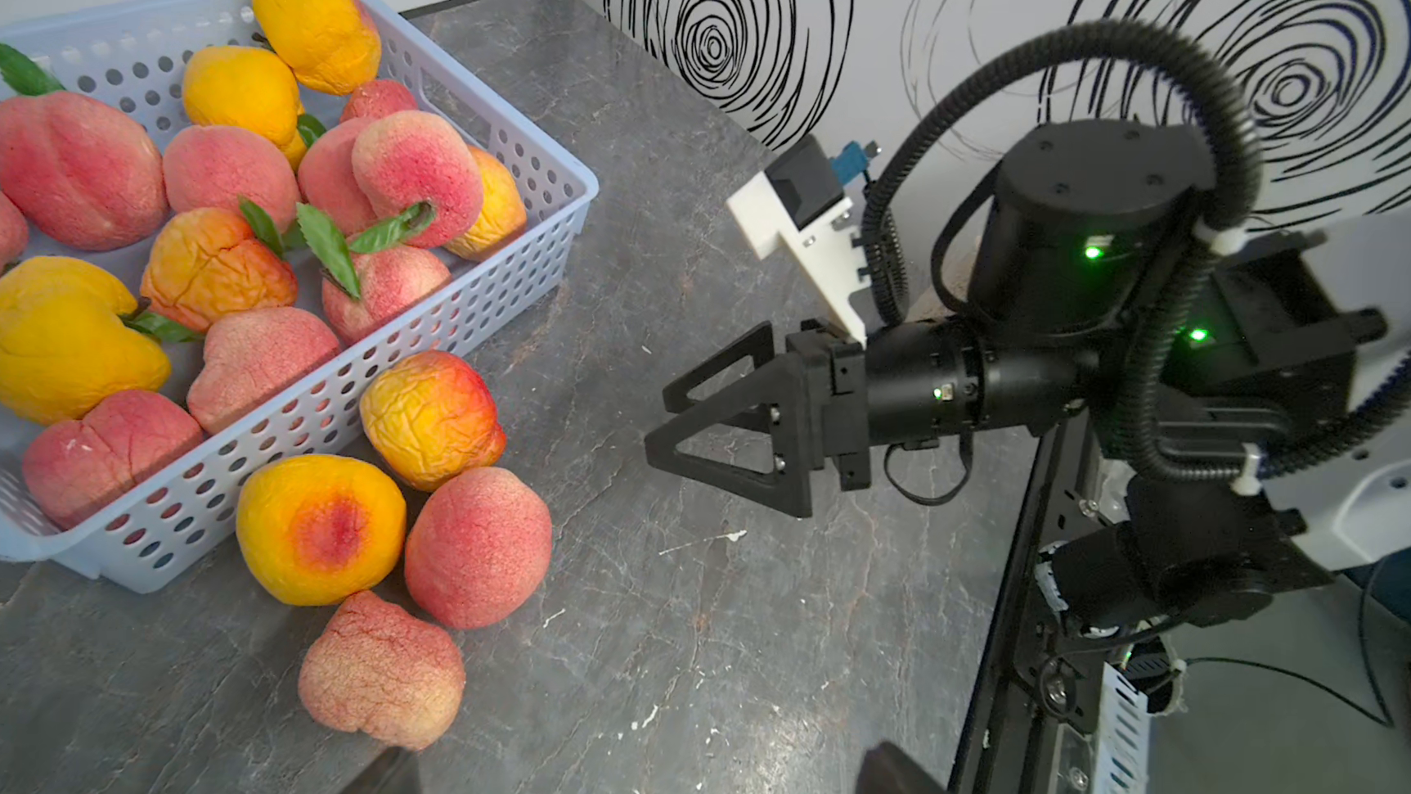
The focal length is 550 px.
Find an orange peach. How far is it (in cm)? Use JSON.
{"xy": [383, 674], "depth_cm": 22.5}
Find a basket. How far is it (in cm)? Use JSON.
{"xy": [72, 44], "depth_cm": 30.3}
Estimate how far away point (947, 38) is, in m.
0.528
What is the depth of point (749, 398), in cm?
23.9
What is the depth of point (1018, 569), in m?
0.437
